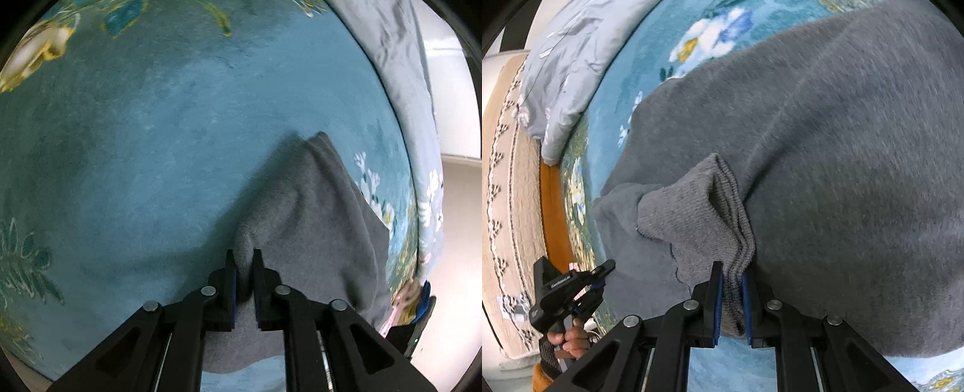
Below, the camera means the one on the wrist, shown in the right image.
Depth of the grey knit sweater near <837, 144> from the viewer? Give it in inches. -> 3.6 inches.
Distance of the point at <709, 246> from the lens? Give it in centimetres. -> 12.6 centimetres.
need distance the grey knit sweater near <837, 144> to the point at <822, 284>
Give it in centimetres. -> 8.3 centimetres.
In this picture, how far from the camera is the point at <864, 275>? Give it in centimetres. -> 8.3 centimetres.
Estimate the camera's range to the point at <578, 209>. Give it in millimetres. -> 489 millimetres.
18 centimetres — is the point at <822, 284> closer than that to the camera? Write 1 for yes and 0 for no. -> 1
